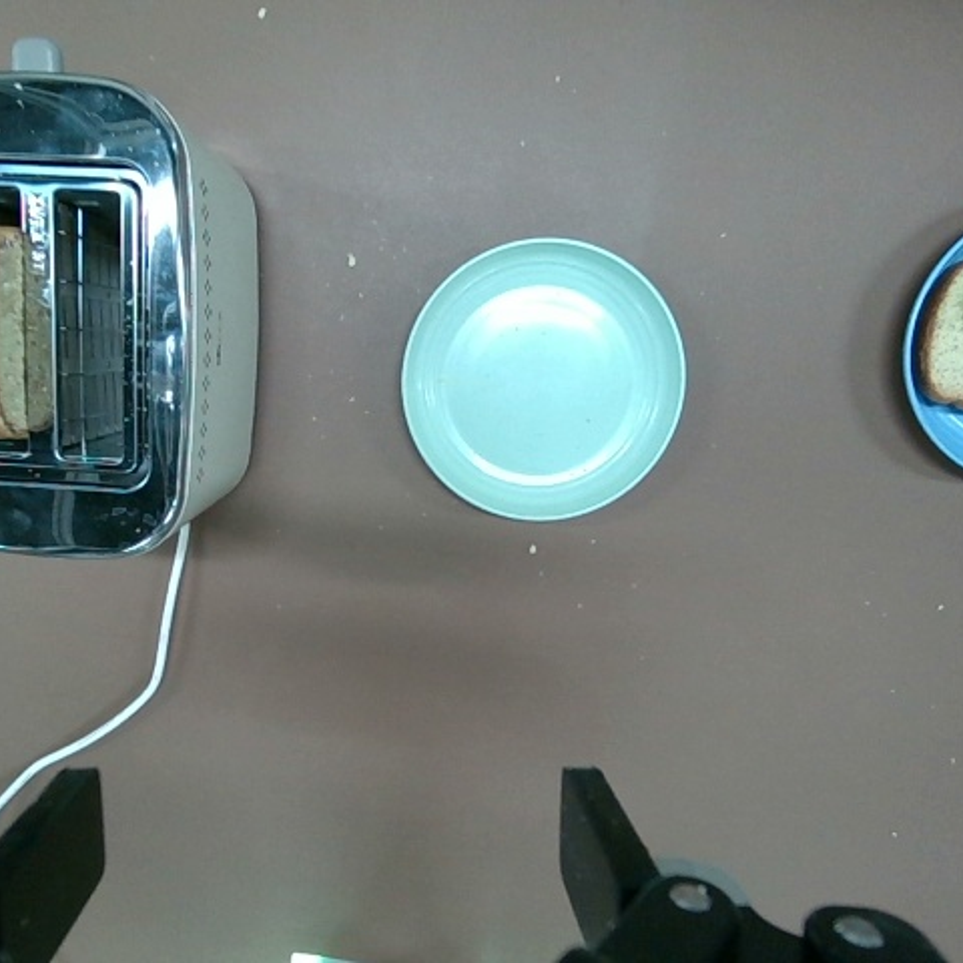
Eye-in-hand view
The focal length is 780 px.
Give me the in-plane correction for aiming the gripper at the mint-green plate at column 544, row 360. [millimetres] Just the number. Count right and down as positive.
126, -121
Robot, how far forward along the approach axis is the toaster at column 133, row 219 from your fingertips? [millimetres] Just the number.
240
How big is the sideways gap from the hand to the toaster at column 133, row 219, and which way? [millimetres] Just the number. Positive means right.
-116
The mint-green plate at column 544, row 360 — depth? [millimetres] Just the number.
562
In the gripper frame, how far must I translate up or down so I'm aligned with the toaster at column 133, row 219? [millimetres] Just the number. Use signs: + is down.
-177
